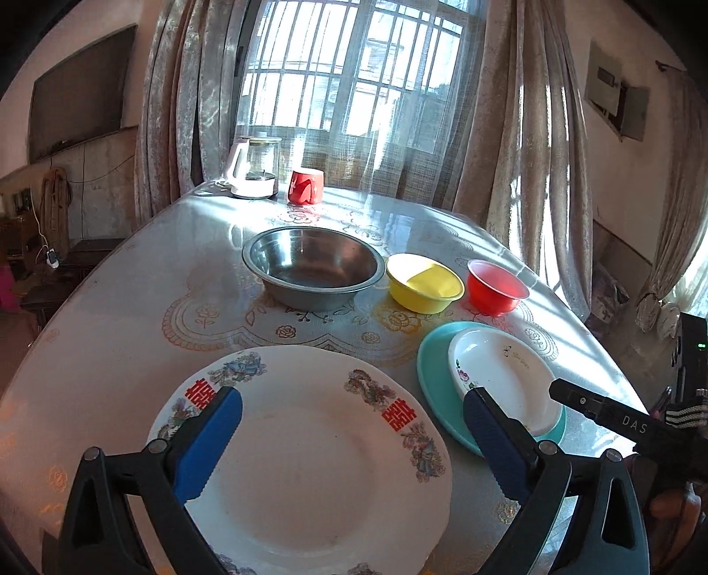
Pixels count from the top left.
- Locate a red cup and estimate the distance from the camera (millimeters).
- 305,186, 604 mm
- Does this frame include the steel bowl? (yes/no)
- yes
